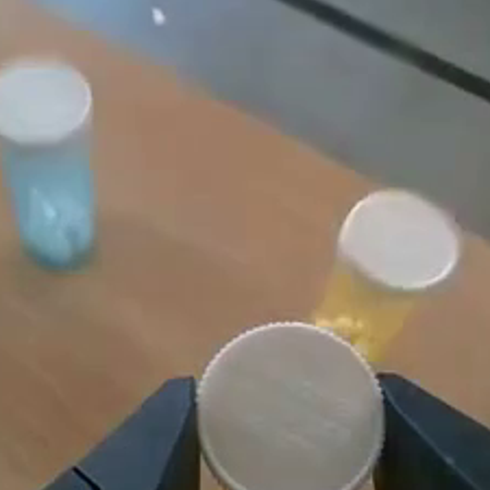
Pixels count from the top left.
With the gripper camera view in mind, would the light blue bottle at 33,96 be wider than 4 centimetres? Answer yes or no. no
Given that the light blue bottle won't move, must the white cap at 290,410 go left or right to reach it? left
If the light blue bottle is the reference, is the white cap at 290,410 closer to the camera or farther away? closer
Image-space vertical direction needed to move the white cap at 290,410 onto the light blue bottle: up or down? up
